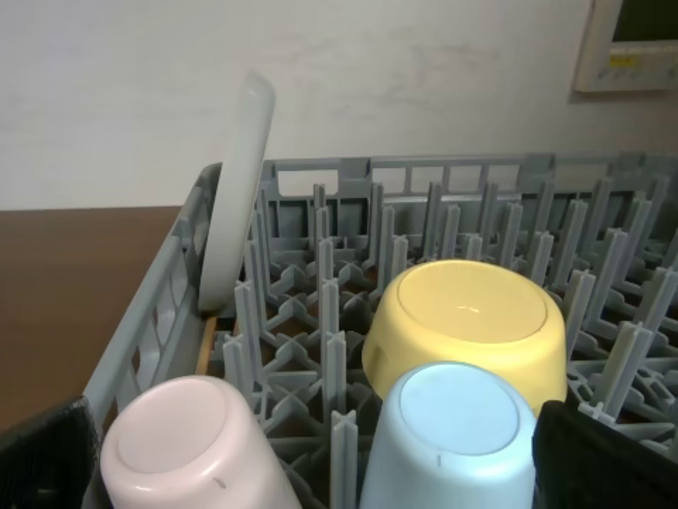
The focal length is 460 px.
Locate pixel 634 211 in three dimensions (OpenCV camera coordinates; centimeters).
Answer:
(27.9, -4.1, 44.7)

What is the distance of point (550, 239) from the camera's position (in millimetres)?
344

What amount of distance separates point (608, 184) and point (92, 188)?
0.618 meters

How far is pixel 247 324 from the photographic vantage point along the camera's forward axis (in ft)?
0.933

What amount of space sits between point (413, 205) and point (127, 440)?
14.98 inches

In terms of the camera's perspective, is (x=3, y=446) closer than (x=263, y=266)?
Yes

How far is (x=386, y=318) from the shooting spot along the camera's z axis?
0.256 m

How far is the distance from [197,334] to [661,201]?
48.9 cm

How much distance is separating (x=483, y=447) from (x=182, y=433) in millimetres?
109

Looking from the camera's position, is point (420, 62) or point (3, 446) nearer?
point (3, 446)

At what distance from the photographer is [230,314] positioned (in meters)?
0.368

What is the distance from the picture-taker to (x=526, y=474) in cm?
16.2

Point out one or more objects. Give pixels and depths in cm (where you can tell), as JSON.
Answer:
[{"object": "plate", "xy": [235, 184]}, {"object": "yellow bowl", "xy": [469, 318], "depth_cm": 24.8}, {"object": "chopsticks", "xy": [205, 345], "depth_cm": 33.9}, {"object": "rack", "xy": [147, 340], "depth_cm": 24.8}, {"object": "pink cup", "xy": [181, 446], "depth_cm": 16.3}]

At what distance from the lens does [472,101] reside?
594 mm

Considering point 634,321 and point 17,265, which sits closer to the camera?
point 634,321

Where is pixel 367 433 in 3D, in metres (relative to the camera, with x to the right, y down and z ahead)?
(0.017, 0.108, 0.278)

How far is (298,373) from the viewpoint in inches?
12.51

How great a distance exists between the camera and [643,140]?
643mm
